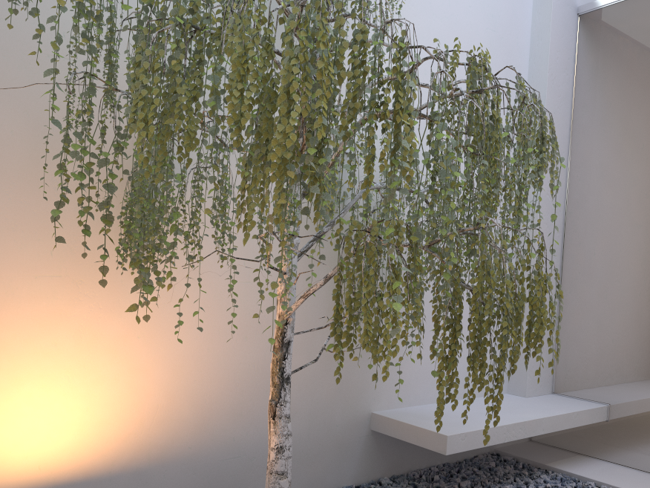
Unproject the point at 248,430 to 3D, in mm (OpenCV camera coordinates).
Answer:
(-365, 945, 3322)

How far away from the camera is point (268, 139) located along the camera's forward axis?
198 cm

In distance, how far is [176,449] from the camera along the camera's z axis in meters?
3.15

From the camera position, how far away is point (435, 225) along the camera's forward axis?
2491mm

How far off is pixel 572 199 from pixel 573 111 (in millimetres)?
645

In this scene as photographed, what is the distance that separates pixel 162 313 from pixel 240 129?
1568 millimetres

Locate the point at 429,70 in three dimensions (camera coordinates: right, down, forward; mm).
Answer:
(612, -1073, 3923)

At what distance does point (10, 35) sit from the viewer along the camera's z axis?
2.89 meters

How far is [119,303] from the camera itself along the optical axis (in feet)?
10.0

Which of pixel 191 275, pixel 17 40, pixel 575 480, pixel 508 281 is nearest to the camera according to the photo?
pixel 508 281

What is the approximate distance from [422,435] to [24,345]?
1811 millimetres

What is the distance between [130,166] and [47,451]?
4.03ft

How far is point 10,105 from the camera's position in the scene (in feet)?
9.45

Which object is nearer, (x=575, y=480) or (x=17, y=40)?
(x=17, y=40)

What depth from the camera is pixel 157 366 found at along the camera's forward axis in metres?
3.12

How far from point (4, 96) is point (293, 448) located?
2022mm

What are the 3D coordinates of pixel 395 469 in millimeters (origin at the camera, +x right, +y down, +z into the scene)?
(433, 1382, 3775)

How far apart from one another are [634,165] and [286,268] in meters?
2.48

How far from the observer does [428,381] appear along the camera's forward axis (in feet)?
12.8

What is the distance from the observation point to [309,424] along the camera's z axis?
3.49 m

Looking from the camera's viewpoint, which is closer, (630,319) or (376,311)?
(376,311)

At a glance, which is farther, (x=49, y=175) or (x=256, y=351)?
(x=256, y=351)

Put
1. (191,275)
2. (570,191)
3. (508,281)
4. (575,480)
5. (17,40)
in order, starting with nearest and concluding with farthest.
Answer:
(508,281)
(17,40)
(191,275)
(575,480)
(570,191)
